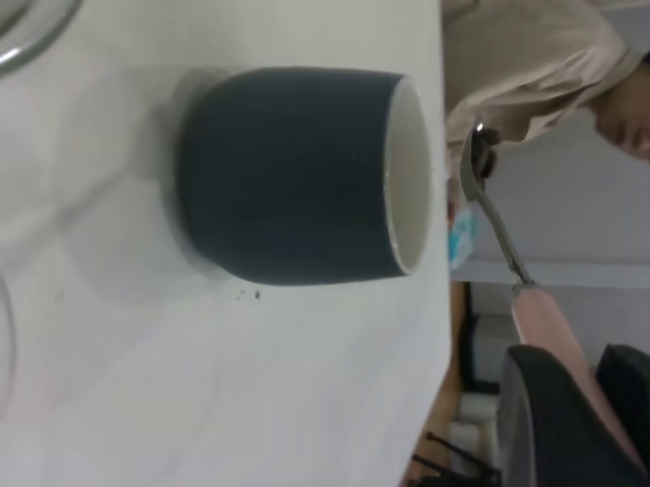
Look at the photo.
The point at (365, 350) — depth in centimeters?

approx. 49.2 cm

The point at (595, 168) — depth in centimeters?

approx. 136.6 cm

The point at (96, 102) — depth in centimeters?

approx. 21.6 cm

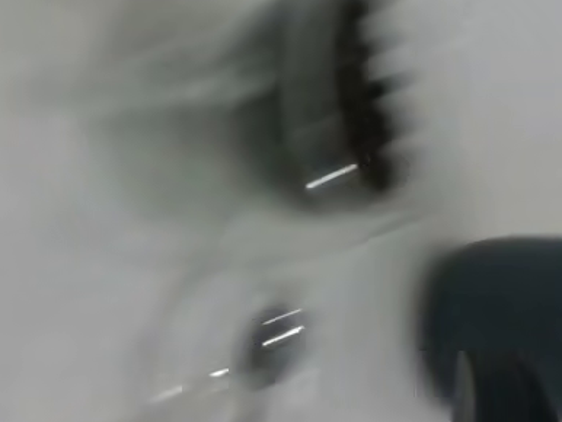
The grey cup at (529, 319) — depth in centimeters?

approx. 40.4 cm

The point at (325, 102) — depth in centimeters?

approx. 28.4 cm

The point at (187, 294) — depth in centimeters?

approx. 32.7 cm

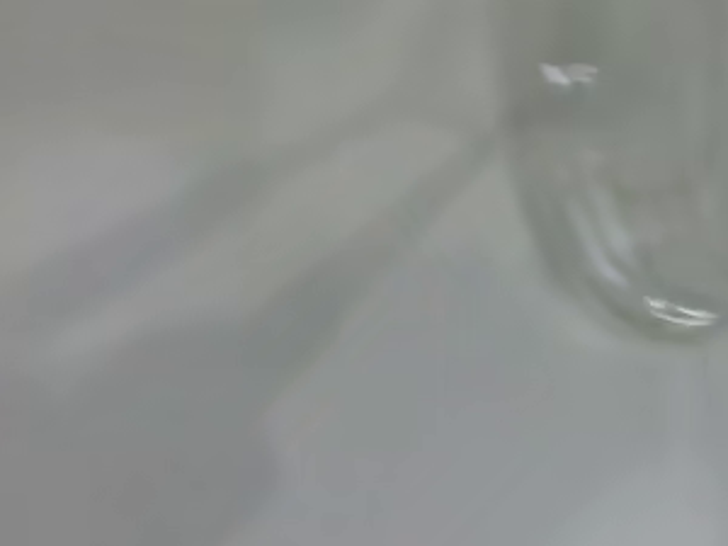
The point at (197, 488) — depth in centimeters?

approx. 17.5 cm

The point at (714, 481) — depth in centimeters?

approx. 27.4 cm

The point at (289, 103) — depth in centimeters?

approx. 18.1 cm

